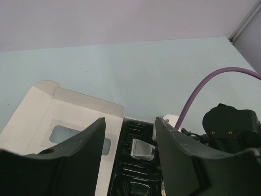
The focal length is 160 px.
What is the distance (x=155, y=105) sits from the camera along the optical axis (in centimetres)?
57.0

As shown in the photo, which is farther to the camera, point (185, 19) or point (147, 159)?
point (185, 19)

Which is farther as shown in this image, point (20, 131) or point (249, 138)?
point (20, 131)

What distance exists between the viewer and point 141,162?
423 mm

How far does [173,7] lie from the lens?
0.657 metres

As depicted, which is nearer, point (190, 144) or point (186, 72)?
point (190, 144)

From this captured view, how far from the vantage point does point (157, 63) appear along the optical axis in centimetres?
68.8

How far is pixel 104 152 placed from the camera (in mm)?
407

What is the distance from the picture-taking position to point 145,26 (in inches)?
27.71

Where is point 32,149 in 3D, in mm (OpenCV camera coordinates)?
(-239, 116, 369)

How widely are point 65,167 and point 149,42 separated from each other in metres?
0.765

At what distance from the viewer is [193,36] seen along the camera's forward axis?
0.831 m

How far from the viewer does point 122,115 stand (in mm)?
453

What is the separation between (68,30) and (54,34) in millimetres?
57

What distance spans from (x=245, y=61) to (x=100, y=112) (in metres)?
0.758

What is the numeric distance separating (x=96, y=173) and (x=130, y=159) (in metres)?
0.326

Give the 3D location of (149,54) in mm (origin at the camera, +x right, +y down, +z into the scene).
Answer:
(73, -209, 712)

